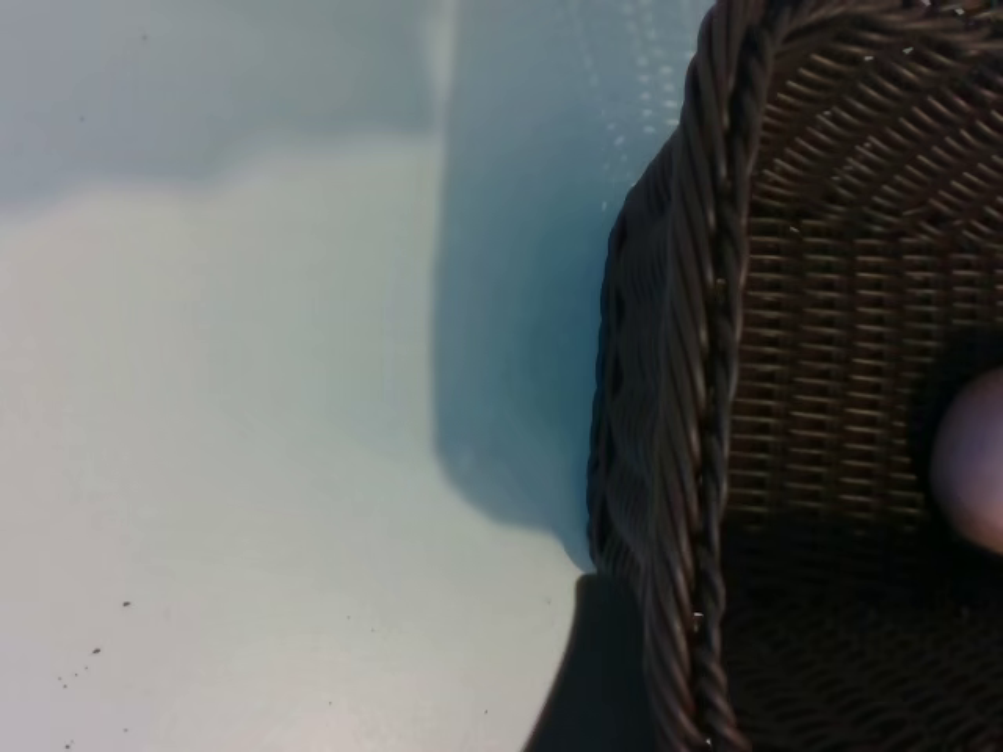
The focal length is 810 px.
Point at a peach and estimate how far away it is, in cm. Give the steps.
Position in the image: (972, 461)
Edges: (966, 386), (966, 539)
Size in pixels = 539 − 386 = 153 px
Real size ≈ 5.7 cm
Distance from the camera = focal length × real size / size in pixels = 810 × 5.7 / 153 = 30.2 cm
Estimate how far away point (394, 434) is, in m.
0.26
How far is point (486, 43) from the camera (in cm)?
27.2
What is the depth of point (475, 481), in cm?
26.9
